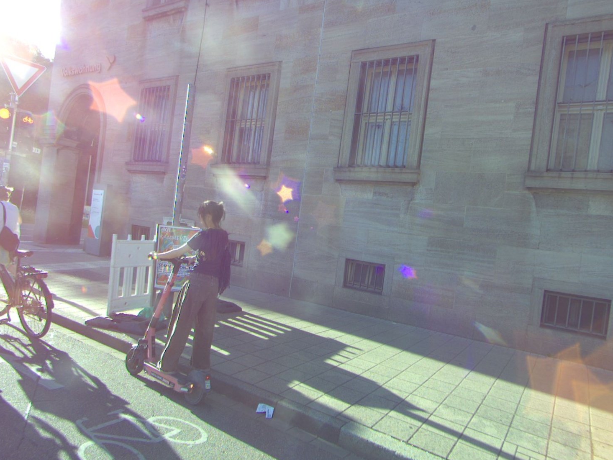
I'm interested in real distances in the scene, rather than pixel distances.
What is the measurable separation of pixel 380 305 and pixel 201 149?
18.9 feet

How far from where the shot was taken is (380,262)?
7344 millimetres

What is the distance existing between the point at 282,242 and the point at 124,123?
6620 mm

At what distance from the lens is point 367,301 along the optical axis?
24.3 ft

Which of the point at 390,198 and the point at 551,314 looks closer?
the point at 551,314

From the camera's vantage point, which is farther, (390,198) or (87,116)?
(87,116)

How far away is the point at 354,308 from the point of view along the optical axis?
7.54 m

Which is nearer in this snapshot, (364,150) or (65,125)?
(364,150)

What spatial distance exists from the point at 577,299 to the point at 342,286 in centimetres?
379

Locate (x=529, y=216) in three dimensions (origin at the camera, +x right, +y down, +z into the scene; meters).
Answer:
(3.36, -0.19, 6.05)

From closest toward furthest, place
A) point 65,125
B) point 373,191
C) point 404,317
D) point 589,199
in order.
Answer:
1. point 589,199
2. point 404,317
3. point 373,191
4. point 65,125

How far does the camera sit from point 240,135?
9481 mm

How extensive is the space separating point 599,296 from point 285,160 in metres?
5.99

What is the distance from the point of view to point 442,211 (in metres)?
6.80

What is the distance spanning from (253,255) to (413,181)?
12.5 ft

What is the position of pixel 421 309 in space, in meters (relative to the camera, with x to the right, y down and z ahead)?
(1.94, 1.28, 6.81)

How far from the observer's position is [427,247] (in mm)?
6886

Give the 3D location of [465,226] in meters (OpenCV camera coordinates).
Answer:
(2.57, -0.06, 6.55)

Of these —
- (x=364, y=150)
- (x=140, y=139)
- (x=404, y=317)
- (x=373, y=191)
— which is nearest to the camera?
(x=404, y=317)

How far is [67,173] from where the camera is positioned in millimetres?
14396

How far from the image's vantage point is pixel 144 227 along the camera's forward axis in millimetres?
11502

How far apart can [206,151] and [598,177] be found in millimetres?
7939

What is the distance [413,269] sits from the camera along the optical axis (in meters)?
6.98
